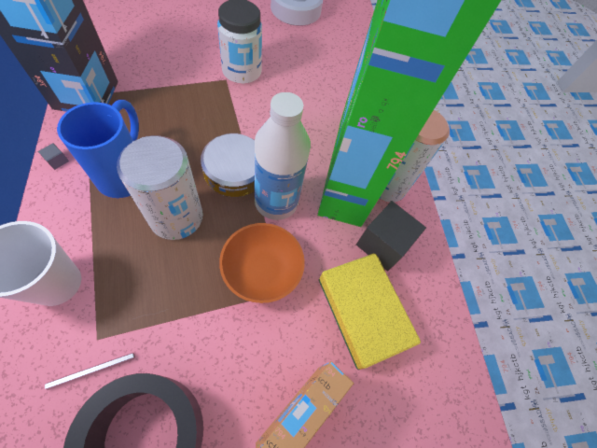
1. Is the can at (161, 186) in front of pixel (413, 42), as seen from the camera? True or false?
False
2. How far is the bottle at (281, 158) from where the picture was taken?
0.350 meters
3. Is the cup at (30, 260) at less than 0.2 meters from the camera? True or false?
False
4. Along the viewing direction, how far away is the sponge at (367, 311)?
0.393 meters
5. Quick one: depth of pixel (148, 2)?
0.629 meters
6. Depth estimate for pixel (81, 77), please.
0.445 meters
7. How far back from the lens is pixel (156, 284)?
0.409 meters
